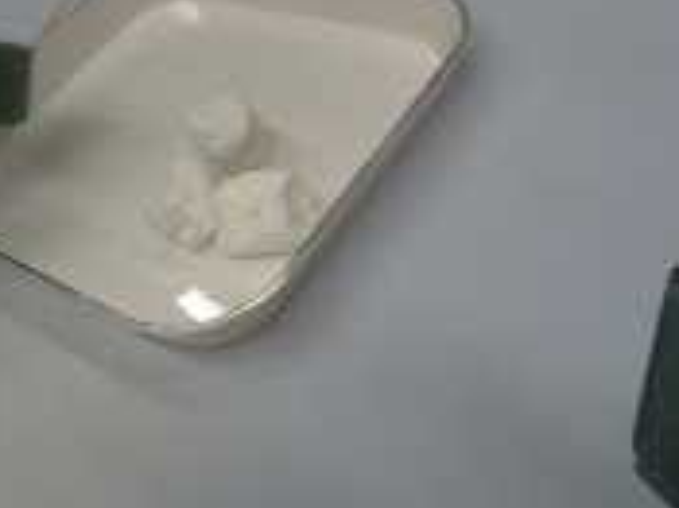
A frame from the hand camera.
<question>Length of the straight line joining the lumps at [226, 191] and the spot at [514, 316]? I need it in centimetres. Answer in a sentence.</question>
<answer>Taking depth into account, the lumps at [226, 191] and the spot at [514, 316] are 8.3 centimetres apart.</answer>
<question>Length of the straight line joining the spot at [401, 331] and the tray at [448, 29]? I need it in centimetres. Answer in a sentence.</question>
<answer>Taking depth into account, the spot at [401, 331] and the tray at [448, 29] are 10.4 centimetres apart.</answer>
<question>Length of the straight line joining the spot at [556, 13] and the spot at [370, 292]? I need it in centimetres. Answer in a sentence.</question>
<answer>Taking depth into account, the spot at [556, 13] and the spot at [370, 292] are 12.1 centimetres apart.</answer>
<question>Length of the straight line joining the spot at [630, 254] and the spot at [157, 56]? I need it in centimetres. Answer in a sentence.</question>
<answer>Taking depth into account, the spot at [630, 254] and the spot at [157, 56] are 17.9 centimetres apart.</answer>
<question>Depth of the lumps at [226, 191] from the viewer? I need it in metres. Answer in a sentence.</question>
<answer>The camera is separated from the lumps at [226, 191] by 0.238 metres.</answer>
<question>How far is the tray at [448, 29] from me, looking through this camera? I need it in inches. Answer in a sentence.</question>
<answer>The tray at [448, 29] is at a depth of 10.6 inches.</answer>
